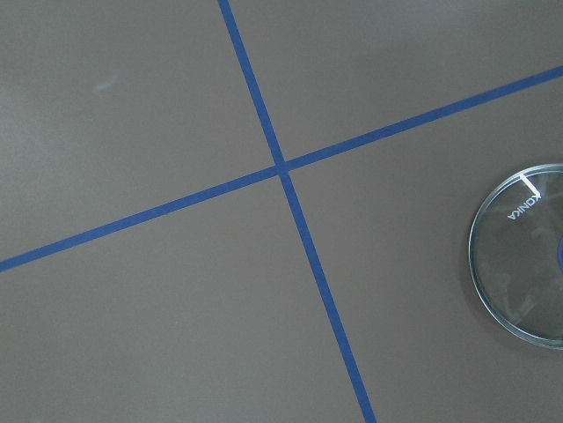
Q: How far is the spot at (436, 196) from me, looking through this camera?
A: ~0.399 m
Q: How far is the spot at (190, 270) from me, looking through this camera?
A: ~0.400 m
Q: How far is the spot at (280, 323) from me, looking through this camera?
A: ~0.394 m
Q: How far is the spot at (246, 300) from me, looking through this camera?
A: ~0.396 m
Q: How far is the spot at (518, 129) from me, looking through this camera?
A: ~0.402 m
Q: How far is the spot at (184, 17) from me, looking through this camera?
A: ~0.418 m
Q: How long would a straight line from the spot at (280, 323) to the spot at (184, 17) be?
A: ~0.324 m
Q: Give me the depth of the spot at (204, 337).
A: ~0.395 m
